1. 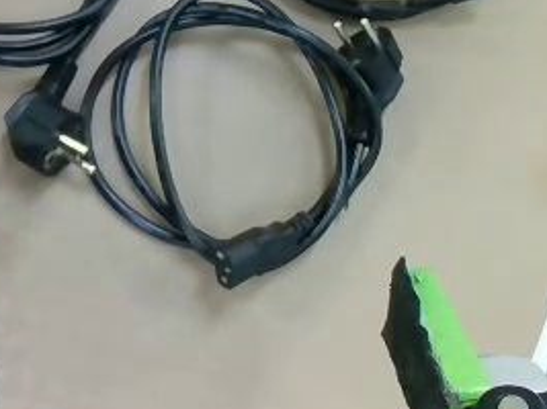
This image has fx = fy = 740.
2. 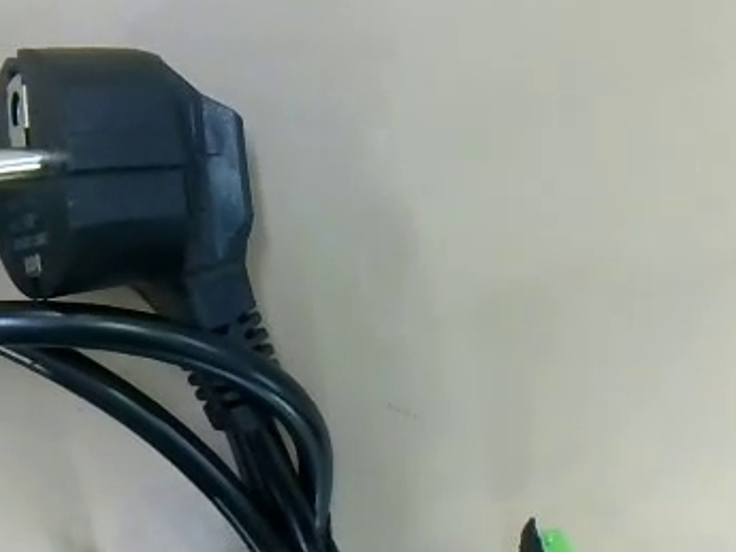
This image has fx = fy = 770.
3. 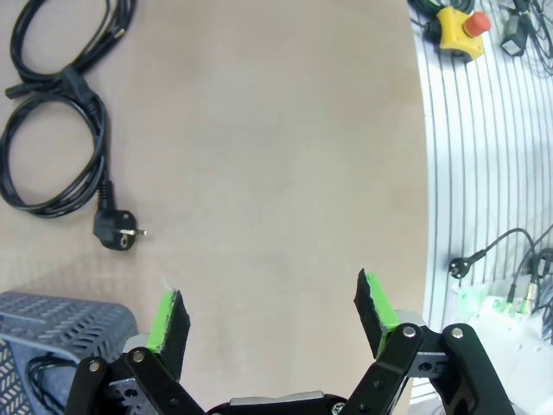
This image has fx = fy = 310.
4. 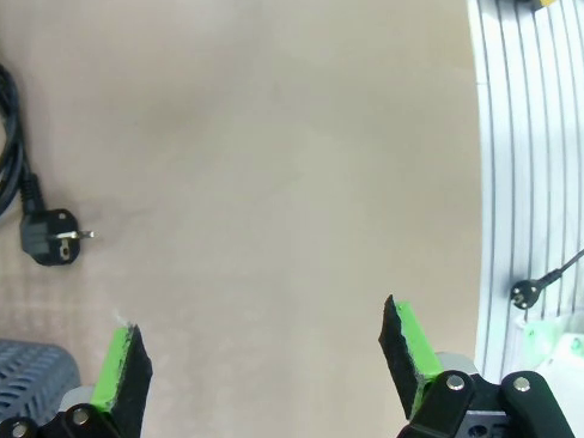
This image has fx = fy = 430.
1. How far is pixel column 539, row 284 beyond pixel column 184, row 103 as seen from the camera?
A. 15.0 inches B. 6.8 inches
B
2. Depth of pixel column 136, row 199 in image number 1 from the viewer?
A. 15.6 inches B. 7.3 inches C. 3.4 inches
A
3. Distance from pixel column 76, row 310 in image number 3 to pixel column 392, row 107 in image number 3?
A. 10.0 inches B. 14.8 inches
B
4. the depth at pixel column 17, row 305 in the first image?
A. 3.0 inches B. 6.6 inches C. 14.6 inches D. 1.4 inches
C
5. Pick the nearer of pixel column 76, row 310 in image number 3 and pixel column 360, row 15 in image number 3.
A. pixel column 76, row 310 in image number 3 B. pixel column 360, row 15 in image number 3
A
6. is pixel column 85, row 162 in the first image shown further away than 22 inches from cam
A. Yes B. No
B
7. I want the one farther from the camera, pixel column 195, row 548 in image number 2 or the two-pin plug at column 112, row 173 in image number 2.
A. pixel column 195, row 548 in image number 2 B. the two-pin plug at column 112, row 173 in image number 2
A
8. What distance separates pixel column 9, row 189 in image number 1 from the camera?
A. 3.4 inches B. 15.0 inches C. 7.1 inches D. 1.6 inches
B
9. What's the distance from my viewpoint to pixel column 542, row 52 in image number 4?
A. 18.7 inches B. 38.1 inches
A
